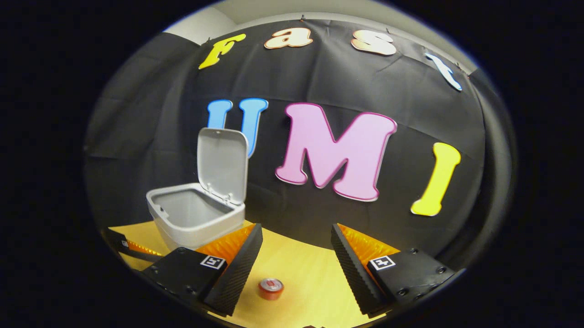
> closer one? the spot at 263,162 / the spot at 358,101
spot at 358,101
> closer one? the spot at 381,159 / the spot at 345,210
spot at 381,159
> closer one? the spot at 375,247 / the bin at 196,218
spot at 375,247
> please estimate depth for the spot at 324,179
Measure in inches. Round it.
18
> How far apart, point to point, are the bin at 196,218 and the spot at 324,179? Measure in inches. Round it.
18
